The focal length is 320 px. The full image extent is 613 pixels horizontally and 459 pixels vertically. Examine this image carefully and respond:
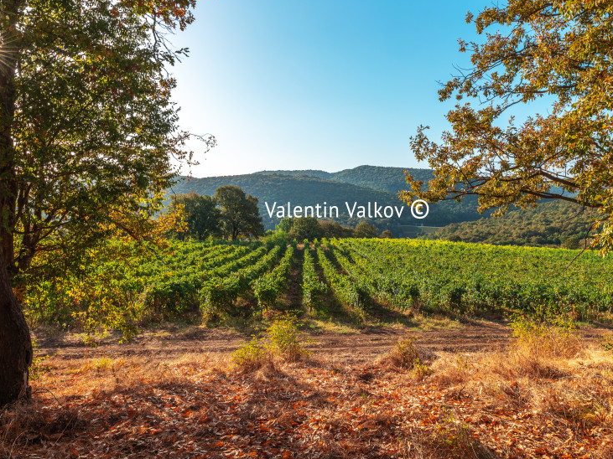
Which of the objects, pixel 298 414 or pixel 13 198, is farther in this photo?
pixel 13 198

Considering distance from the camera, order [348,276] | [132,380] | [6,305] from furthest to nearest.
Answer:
[348,276]
[132,380]
[6,305]

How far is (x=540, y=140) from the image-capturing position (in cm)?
554

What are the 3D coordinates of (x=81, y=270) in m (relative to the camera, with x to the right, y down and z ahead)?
(-4.24, 0.76, 6.93)

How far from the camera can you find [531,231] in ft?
230

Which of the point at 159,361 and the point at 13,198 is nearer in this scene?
the point at 13,198

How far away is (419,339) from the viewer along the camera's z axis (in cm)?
1261

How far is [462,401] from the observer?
5.19 m

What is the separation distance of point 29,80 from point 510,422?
951 cm

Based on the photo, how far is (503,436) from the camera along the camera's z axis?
12.9 ft

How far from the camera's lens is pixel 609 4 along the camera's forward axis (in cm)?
428

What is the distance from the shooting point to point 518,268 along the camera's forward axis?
2524 centimetres

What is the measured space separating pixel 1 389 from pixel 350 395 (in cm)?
564

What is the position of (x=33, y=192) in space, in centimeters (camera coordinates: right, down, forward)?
(-484, -72, 652)

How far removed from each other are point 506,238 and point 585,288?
210 feet

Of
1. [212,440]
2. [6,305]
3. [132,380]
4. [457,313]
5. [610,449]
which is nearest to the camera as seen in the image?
[610,449]

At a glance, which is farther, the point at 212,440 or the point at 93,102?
the point at 93,102

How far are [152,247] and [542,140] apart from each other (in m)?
8.47

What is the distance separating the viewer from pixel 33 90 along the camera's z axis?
19.7 feet

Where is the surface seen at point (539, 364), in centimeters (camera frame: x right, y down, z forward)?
(477, 272, 596)

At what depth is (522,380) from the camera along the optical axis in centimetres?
547

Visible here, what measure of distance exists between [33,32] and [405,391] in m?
9.17

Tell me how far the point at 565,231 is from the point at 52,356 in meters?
84.3
